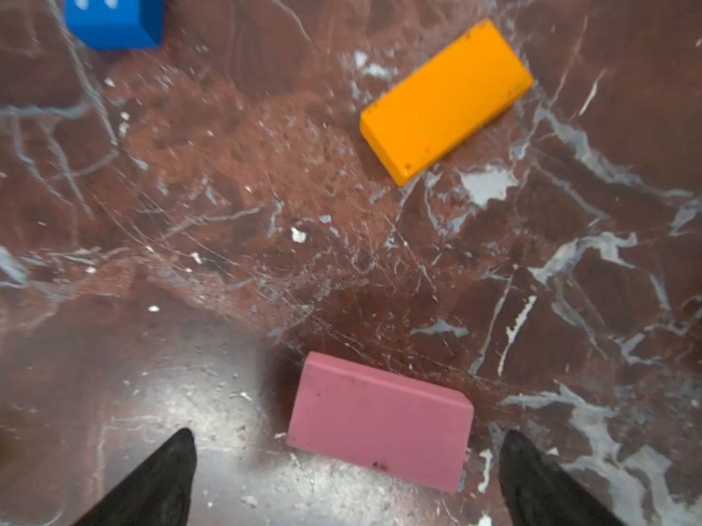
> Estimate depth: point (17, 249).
13.3 centimetres
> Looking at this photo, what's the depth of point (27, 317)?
13.2 centimetres
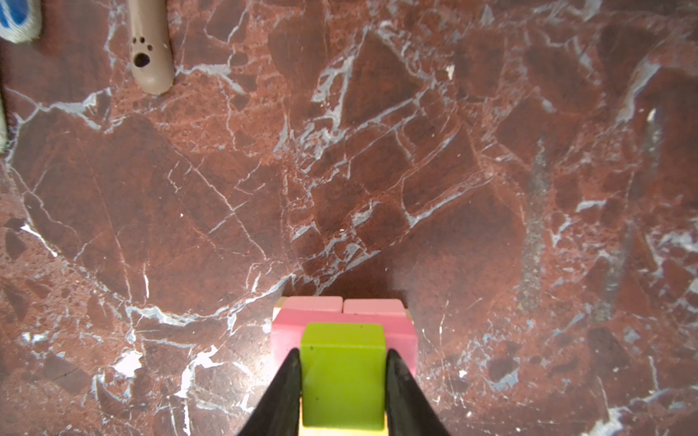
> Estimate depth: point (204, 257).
14.7 centimetres
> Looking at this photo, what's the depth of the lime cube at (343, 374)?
8.5 centimetres
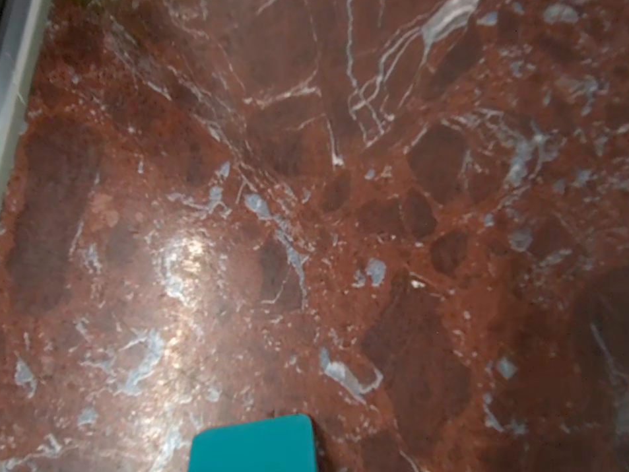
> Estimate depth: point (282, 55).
12.8 centimetres
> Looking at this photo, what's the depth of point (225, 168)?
12.2 centimetres
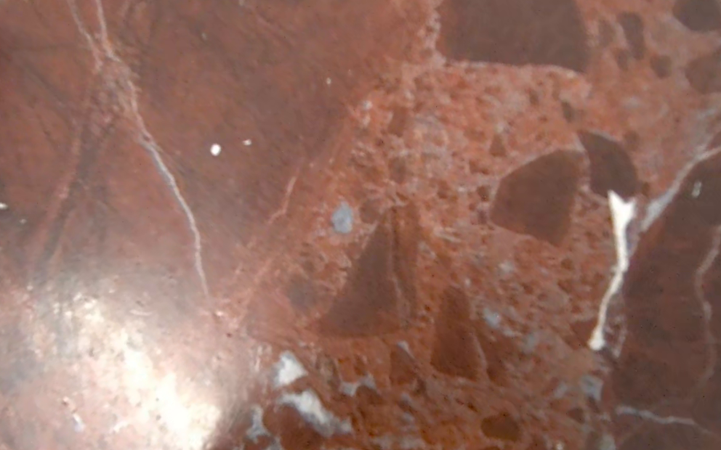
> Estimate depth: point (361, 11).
9.0 centimetres
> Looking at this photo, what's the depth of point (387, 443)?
9.6 centimetres
